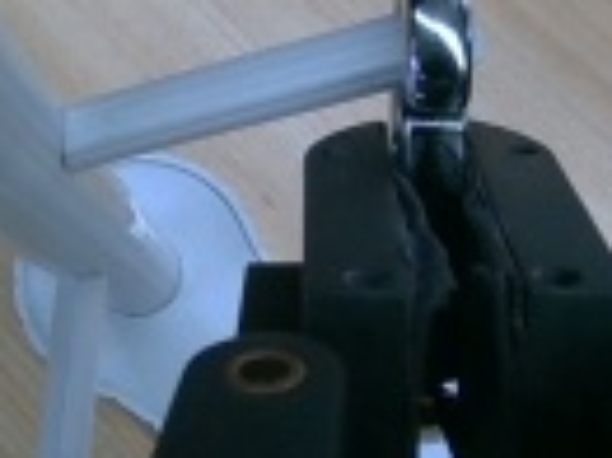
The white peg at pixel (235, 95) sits 0.094 m from the camera.
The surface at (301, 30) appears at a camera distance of 0.265 m.
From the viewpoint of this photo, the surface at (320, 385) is 0.072 m away.
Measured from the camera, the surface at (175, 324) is 0.242 m away.
